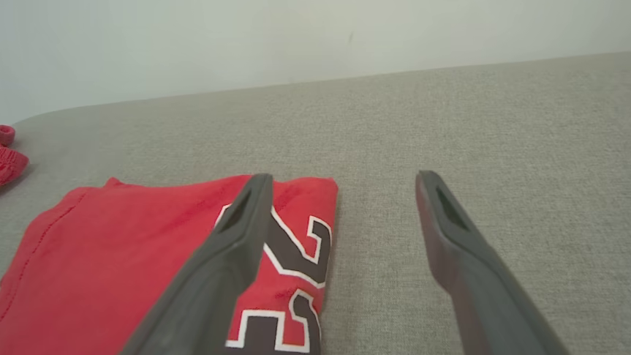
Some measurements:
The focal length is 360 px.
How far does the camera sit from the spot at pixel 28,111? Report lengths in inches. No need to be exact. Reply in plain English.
From where the picture was taken, the spot at pixel 28,111 is about 34 inches away.
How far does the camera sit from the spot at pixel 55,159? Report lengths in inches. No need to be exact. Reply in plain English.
From where the picture was taken, the spot at pixel 55,159 is about 17 inches away.
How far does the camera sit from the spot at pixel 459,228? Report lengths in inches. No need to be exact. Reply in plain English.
From where the picture was taken, the spot at pixel 459,228 is about 3 inches away.
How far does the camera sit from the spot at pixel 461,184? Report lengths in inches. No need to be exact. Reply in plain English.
From where the picture was taken, the spot at pixel 461,184 is about 9 inches away.
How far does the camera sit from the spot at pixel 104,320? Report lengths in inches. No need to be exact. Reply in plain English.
From where the picture was taken, the spot at pixel 104,320 is about 8 inches away.
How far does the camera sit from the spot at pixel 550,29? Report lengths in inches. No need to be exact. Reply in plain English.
From where the picture was taken, the spot at pixel 550,29 is about 19 inches away.
